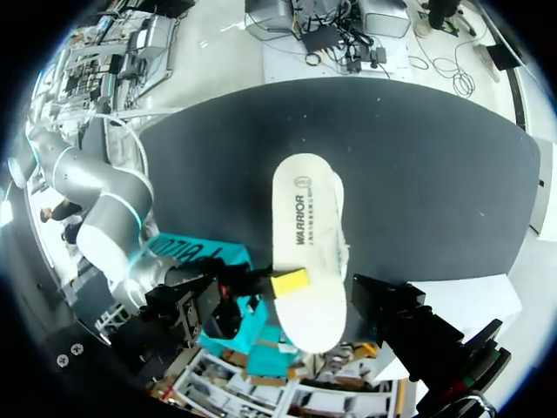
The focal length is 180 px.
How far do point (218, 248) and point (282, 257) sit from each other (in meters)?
0.283

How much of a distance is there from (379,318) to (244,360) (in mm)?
2172

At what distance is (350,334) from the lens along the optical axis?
0.454 m

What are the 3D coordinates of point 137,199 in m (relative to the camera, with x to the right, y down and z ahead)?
(-0.234, -0.022, 0.225)

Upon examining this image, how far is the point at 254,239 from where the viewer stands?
41.3cm

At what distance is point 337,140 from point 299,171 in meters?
0.133

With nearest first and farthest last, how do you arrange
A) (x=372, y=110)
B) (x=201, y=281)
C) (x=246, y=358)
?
(x=201, y=281) → (x=372, y=110) → (x=246, y=358)

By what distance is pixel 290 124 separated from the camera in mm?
286

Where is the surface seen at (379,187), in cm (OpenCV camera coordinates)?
(16.0, -4.4, 27.7)

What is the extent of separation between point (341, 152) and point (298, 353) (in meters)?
1.562

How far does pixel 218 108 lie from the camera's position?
0.315 metres

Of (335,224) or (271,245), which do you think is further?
(271,245)

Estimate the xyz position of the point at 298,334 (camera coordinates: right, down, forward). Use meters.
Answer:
(0.020, 0.153, 0.197)

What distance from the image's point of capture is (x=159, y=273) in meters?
0.203

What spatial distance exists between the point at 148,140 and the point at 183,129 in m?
0.189

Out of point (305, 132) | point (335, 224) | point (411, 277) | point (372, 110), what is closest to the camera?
point (335, 224)

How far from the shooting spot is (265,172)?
0.338 m

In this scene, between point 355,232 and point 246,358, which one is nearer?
point 355,232

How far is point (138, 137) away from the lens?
438mm

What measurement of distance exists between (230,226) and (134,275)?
0.257 meters

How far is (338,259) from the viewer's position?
18.2 cm

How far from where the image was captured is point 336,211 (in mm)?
179

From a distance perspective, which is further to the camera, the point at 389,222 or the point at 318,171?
the point at 389,222
